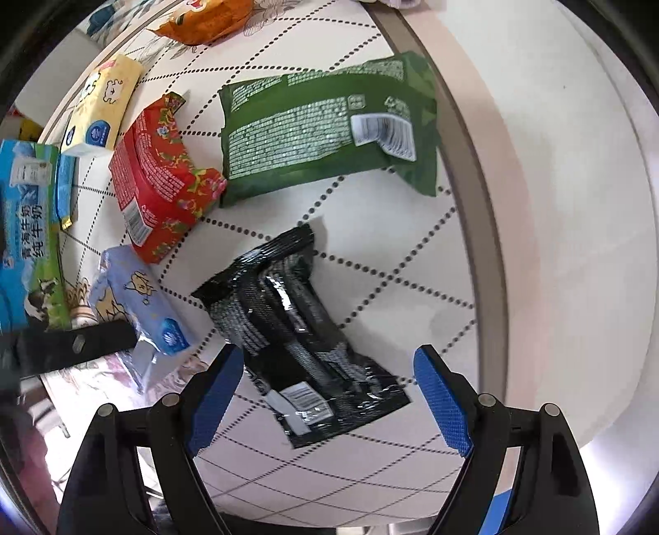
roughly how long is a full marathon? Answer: about 42 km
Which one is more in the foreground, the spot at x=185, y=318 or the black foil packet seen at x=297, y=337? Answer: the black foil packet seen at x=297, y=337
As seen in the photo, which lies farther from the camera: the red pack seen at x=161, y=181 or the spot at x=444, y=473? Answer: the spot at x=444, y=473
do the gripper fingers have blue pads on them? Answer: yes, both fingers have blue textured pads on the inside.
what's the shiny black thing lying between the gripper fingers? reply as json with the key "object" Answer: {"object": "black foil packet"}
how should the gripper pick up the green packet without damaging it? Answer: pinch it gently across its narrower side and don't squeeze hard, so the packet doesn't burst.
